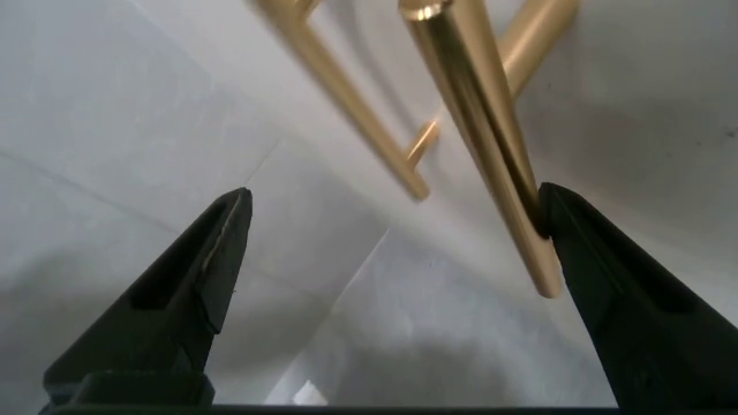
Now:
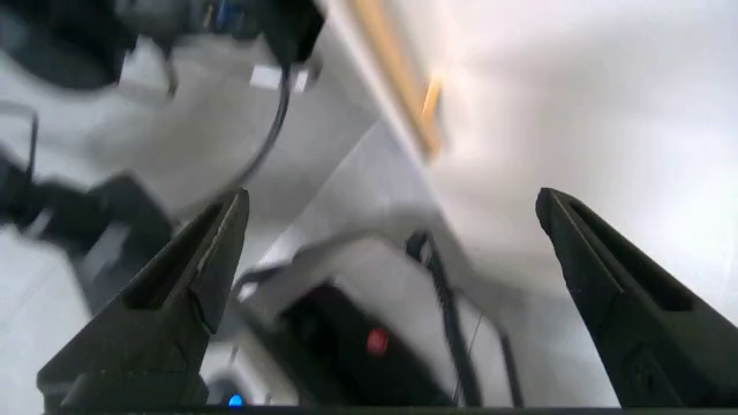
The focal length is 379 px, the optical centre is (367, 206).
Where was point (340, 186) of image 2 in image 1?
[355, 303]
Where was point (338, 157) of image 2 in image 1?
[351, 270]
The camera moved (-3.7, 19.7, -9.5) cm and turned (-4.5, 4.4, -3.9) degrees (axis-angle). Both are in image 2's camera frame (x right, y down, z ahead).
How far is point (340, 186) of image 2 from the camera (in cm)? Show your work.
Same point in image 1: (355, 303)
Lens distortion: small
Without the rotation = (355, 303) rotated by (4.5, -4.4, 3.9) degrees = (321, 270)
Disparity in y = 270 - 186 = 84 px
Pixels from centre = 270 - 206 = 64 px
Depth = (focal length * move down - pixels from centre * move ahead) / disparity = (379 * 19.7 - 64 * (-9.5)) / 84 = (7466.3 - (-608)) / 84 = 8074.3 / 84 = 96.1 cm
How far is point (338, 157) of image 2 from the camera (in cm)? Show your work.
Same point in image 1: (351, 270)
Lens distortion: small
Without the rotation = (351, 270) rotated by (4.5, -4.4, 3.9) degrees = (319, 238)
Disparity in y = 238 - 157 = 81 px
Pixels from centre = 238 - 206 = 32 px
Depth = (focal length * move down - pixels from centre * move ahead) / disparity = (379 * 19.7 - 32 * (-9.5)) / 81 = (7466.3 - (-304)) / 81 = 7770.3 / 81 = 95.9 cm
